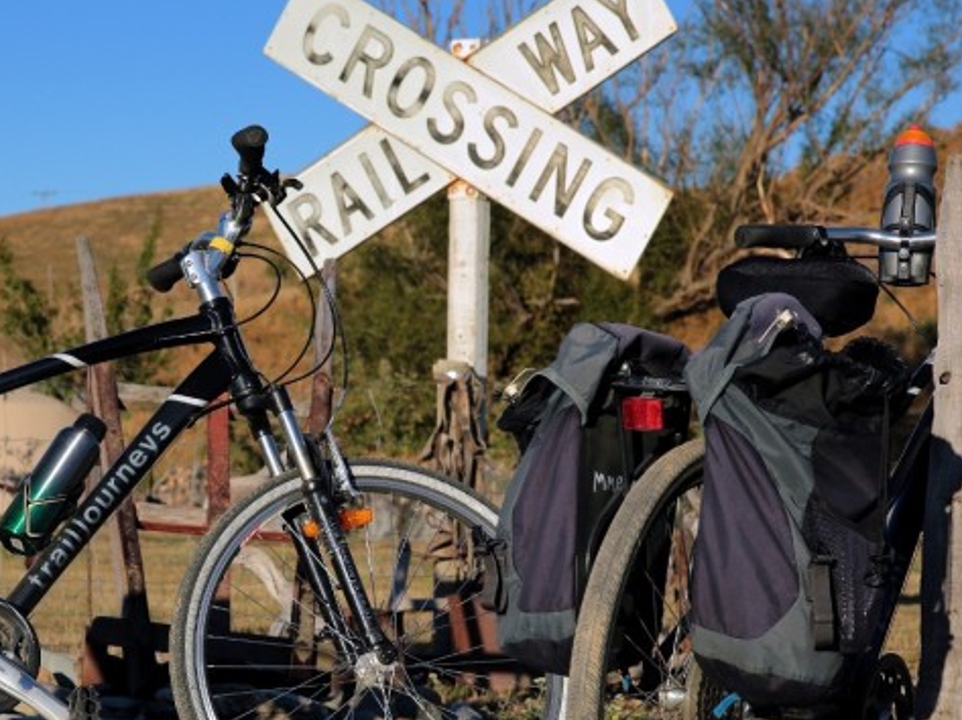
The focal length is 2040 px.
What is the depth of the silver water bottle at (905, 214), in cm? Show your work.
Endpoints: (914, 123), (902, 286)
Physical size ≈ 35.6 cm
Size in the image = √((914 - 902)² + (286 - 123)²) = 163 px
Depth = focal length × physical size / size in the image = 2040 × 35.6 / 163 = 445.5 cm
